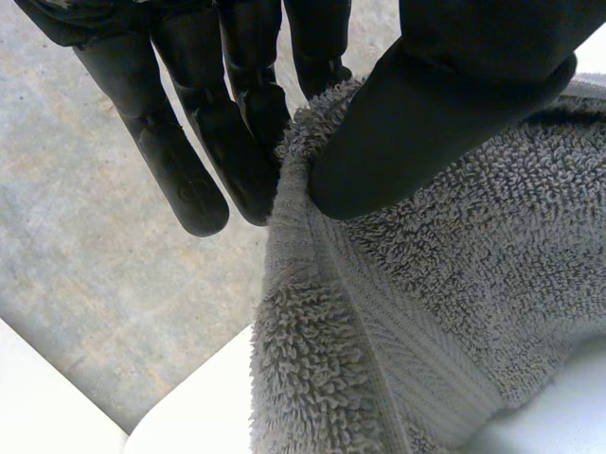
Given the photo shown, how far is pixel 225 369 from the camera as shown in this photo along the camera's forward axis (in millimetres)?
543

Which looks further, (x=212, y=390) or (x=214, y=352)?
(x=214, y=352)

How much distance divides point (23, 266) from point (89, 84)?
11.38 inches

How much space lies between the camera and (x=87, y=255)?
56.8 cm

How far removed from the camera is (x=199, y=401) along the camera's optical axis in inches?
20.10

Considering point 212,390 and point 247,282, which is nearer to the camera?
point 212,390

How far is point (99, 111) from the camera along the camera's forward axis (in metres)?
0.556

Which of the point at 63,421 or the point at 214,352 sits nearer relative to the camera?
the point at 63,421

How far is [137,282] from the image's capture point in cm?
58.8

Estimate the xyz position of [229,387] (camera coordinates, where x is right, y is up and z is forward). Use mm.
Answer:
(-97, -206, 485)

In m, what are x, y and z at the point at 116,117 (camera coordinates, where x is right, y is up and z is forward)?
(-0.284, 0.171, 0.562)

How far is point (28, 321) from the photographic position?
558mm

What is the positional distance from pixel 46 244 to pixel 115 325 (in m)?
0.160

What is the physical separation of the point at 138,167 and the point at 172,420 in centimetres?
37.5

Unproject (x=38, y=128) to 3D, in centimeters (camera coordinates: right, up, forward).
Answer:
(-38.8, 15.0, 53.9)

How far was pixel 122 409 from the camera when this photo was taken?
0.600m

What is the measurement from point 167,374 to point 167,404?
4.9 cm

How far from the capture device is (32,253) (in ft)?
1.807

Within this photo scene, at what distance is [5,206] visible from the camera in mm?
538

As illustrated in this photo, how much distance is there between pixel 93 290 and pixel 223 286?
0.655 feet

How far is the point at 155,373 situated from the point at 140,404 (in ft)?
0.187
